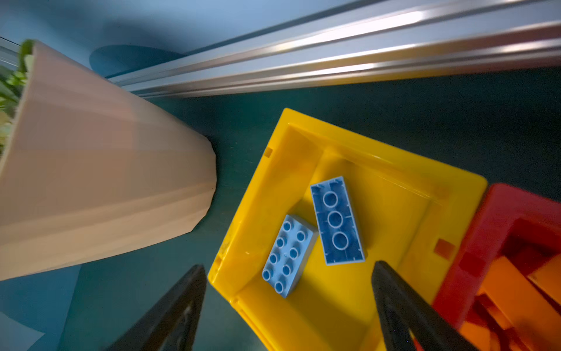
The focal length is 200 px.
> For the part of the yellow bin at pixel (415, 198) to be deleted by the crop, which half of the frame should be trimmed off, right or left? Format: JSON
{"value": "right"}
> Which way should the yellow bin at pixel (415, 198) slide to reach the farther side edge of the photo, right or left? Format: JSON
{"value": "left"}
